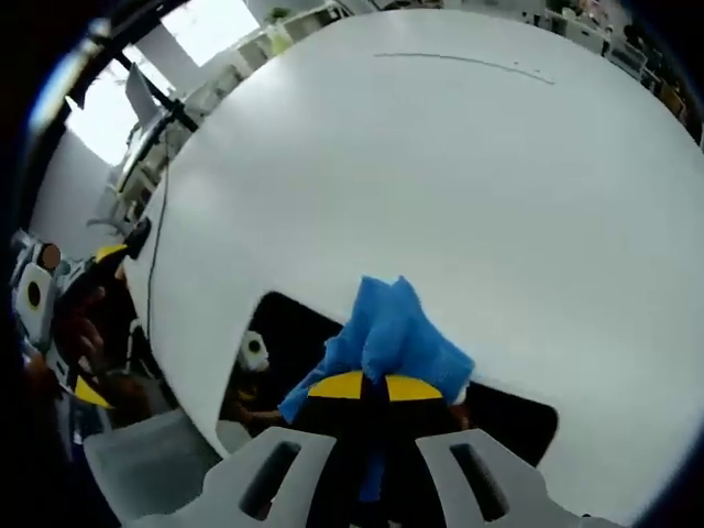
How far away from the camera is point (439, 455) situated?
0.147 ft

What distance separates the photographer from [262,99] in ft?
1.046

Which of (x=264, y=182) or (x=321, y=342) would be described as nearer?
(x=321, y=342)

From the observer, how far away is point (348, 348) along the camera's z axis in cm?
12.1

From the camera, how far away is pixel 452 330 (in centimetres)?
12.7

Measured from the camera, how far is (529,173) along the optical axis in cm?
13.9

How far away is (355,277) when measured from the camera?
15.5cm

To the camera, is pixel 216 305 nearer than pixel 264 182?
Yes

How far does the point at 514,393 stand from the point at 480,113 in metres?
0.240

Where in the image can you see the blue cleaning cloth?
(391, 336)

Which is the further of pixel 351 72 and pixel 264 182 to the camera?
pixel 351 72

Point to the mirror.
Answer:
(281,341)

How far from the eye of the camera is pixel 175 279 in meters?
0.225

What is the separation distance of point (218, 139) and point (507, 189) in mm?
454

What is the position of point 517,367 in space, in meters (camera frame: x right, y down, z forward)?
(0.093, 0.060, 0.107)

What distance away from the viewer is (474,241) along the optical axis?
0.455 feet

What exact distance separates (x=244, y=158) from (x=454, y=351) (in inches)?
12.20

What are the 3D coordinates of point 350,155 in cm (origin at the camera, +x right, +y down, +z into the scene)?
(-1.1, -10.2, 19.3)

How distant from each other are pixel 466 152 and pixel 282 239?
0.561 feet
